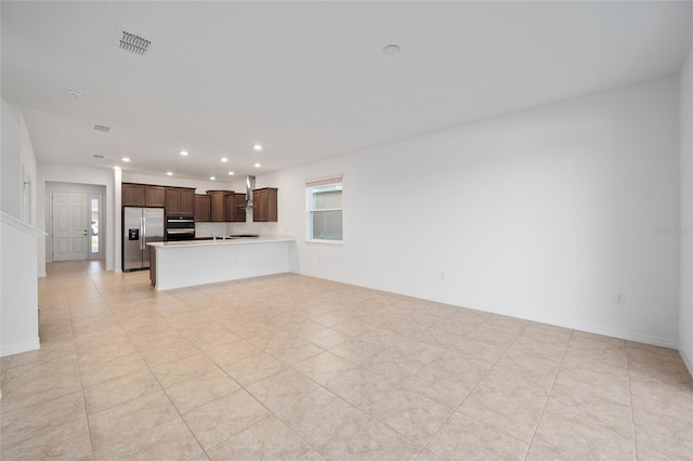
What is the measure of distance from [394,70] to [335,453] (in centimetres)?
309

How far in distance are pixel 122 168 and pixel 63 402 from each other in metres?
7.41

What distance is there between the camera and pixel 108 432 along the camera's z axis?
5.78 feet

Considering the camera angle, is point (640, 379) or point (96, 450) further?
point (640, 379)

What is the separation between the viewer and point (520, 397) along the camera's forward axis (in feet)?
7.00

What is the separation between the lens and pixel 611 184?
10.7 feet

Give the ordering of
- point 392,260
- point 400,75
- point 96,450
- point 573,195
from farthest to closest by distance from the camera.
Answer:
point 392,260 > point 573,195 > point 400,75 > point 96,450

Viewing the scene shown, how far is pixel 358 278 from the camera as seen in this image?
5.91 meters

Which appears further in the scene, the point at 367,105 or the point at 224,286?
the point at 224,286

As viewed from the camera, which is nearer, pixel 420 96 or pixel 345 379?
pixel 345 379

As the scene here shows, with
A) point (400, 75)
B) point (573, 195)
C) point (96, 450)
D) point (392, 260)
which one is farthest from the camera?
point (392, 260)

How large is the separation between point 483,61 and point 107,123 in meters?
5.01

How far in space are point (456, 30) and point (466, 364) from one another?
2.78 m

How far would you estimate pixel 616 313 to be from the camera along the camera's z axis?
323 centimetres

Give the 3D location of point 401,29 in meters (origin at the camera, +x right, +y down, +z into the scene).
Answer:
(0.42, -1.54, 2.23)

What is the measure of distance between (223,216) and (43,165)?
4282mm

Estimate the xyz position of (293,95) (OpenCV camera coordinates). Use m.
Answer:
(-0.61, -1.56, 3.37)

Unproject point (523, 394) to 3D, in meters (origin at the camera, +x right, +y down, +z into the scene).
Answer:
(1.32, 1.22, 2.17)

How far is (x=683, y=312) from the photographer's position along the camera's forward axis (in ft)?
8.99

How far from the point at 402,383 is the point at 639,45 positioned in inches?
135

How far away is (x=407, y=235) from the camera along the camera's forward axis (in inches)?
202

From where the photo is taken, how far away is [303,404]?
2041 mm

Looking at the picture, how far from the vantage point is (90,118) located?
405 centimetres
